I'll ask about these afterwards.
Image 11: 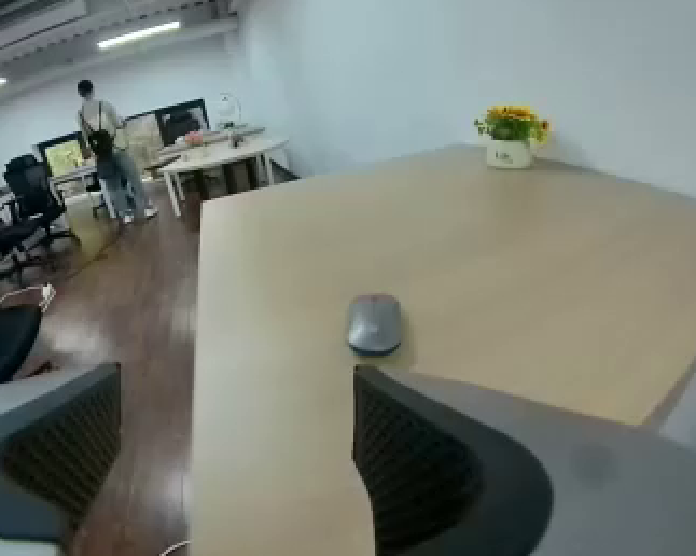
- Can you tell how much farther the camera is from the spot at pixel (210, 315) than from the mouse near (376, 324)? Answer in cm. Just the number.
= 7.5
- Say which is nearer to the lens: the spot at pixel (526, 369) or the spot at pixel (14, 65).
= spot at pixel (526, 369)
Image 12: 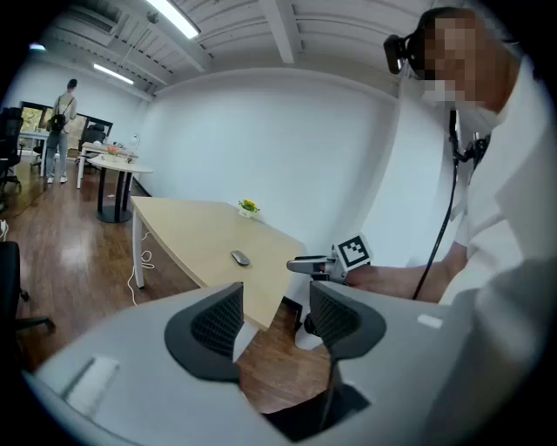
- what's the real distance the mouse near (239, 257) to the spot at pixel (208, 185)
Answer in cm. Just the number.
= 147.6
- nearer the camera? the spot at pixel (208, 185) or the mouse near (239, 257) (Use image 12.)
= mouse near (239, 257)
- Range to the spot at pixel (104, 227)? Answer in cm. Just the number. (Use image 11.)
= 325.5
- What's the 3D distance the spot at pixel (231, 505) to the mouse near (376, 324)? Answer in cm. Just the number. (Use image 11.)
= 22.3
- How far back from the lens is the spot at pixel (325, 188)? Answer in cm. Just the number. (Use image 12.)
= 121.8
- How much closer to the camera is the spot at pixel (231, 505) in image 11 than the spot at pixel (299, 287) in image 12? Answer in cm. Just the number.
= 113.2
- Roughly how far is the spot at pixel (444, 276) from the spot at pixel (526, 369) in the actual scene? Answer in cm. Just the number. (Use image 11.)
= 18.7
